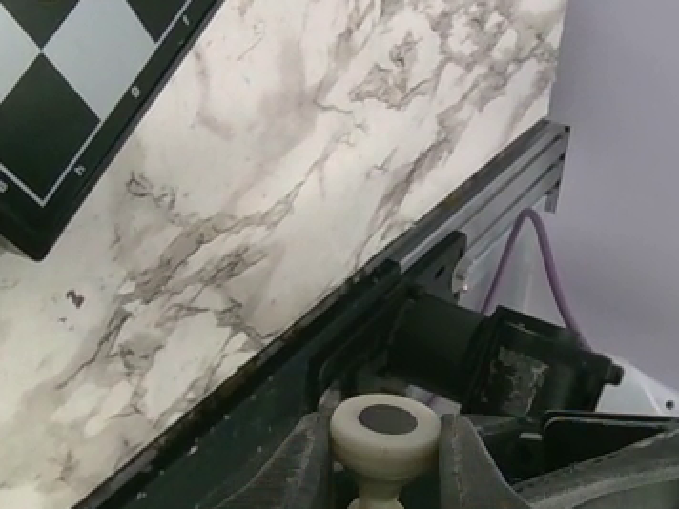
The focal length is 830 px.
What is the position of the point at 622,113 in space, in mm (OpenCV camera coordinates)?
(254, -126, 728)

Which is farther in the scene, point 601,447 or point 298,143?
point 298,143

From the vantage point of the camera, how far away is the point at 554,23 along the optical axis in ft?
2.18

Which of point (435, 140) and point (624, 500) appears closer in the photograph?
point (624, 500)

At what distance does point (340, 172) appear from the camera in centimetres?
44.6

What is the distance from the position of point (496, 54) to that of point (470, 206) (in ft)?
0.38

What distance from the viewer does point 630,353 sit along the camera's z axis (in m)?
0.83

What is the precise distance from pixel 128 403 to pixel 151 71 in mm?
143

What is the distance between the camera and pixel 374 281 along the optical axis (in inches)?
21.12

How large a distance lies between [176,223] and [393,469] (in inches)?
9.09

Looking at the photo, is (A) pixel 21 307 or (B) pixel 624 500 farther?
(A) pixel 21 307

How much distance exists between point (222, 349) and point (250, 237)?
0.184 feet

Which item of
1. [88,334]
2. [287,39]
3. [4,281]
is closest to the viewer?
[4,281]

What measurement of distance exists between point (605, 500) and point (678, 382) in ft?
2.42

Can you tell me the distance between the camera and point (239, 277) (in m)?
0.40

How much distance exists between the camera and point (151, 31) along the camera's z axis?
0.912 ft

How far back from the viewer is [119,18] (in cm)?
26.4

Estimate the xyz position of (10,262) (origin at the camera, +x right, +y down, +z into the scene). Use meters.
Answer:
(-0.106, 0.003, 0.280)

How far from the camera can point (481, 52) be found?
0.56 metres

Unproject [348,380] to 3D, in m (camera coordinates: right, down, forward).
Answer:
(0.006, 0.080, 0.520)

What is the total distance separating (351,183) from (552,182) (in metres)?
0.38

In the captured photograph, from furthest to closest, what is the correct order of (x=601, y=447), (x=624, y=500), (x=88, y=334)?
(x=88, y=334) > (x=601, y=447) > (x=624, y=500)

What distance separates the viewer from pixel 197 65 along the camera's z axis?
0.33 meters
